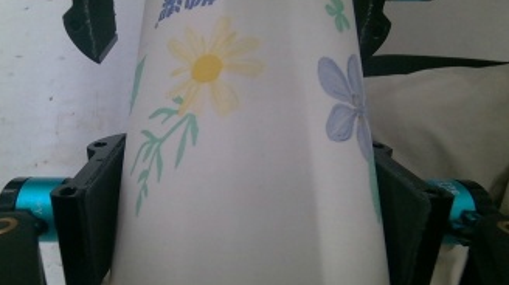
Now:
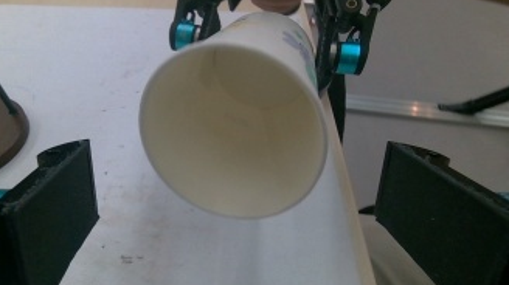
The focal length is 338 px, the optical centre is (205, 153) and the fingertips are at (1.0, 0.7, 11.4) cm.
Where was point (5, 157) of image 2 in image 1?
out of view
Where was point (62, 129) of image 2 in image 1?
out of view
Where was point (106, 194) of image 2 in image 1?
[57, 126]
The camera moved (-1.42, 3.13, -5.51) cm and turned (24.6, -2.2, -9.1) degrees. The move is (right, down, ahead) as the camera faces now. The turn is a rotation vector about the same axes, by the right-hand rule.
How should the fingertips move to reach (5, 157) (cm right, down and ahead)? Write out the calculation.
Same point in image 1: out of view, so can't triangulate
Estimated depth ≈ 29.5 cm
Right of the camera ≈ -17.6 cm
Down from the camera ≈ 0.3 cm
From the fingertips = (right, down, depth) - fingertips = (-17.6, 0.3, 29.5) - (1.0, 0.7, 11.4) = (-18.6, -0.4, 18.1) cm
Would closing now pinch that exact spot? no
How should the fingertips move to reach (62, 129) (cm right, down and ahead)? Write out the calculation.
Same point in image 1: out of view, so can't triangulate
Estimated depth ≈ 32.8 cm
Right of the camera = (x - centre x) · depth / focal length = (62 - 205) · 32.8 / 338 = -13.9 cm
Down from the camera = (y - centre y) · depth / focal length = (129 - 153) · 32.8 / 338 = -2.3 cm
From the fingertips = (right, down, depth) - fingertips = (-13.9, -2.3, 32.8) - (1.0, 0.7, 11.4) = (-14.9, -3.0, 21.4) cm
Would closing now pinch that exact spot? no
